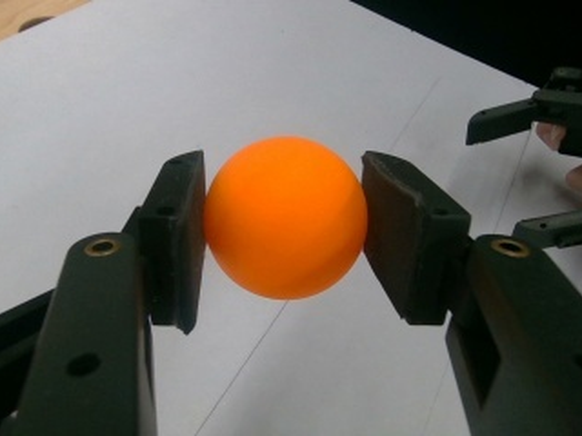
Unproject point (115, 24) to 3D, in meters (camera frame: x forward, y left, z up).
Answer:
(0.335, 0.155, 0.171)

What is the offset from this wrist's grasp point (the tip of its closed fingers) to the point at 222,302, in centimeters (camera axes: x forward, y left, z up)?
(10.9, 3.4, -5.1)

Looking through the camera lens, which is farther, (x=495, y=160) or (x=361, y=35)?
(x=361, y=35)

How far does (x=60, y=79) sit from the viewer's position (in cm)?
28.3

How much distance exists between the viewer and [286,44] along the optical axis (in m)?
0.375

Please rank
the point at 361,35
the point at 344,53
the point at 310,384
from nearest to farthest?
the point at 310,384, the point at 344,53, the point at 361,35

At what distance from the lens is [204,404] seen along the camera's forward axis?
0.185m

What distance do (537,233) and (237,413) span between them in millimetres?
182

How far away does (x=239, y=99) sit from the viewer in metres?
0.315

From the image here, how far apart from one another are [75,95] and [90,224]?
116 mm

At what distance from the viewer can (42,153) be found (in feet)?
0.797

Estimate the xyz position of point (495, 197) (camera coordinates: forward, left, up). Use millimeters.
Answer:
(315, -156, 16)

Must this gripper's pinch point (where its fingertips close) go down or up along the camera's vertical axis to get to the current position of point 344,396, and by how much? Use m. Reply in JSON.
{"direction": "down", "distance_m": 0.096}

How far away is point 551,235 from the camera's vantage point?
22.3 centimetres

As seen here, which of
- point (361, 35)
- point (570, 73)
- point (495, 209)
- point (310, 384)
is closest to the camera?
point (310, 384)

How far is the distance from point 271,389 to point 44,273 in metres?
0.135

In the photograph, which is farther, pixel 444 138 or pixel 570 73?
pixel 444 138

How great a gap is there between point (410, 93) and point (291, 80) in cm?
11.2

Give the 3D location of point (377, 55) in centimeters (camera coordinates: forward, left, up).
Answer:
(39.8, -8.5, 16.1)

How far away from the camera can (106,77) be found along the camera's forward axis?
29.5 cm

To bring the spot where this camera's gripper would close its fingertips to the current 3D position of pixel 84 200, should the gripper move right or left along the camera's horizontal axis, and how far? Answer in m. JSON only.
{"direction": "left", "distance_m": 0.122}

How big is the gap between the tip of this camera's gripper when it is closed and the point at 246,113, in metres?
0.216

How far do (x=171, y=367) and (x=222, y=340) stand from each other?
0.029 metres

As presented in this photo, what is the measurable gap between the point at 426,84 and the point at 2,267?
373 millimetres

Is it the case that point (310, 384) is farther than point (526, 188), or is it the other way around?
point (526, 188)

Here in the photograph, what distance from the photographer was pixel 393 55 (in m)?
0.405

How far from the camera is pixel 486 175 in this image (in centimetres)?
32.8
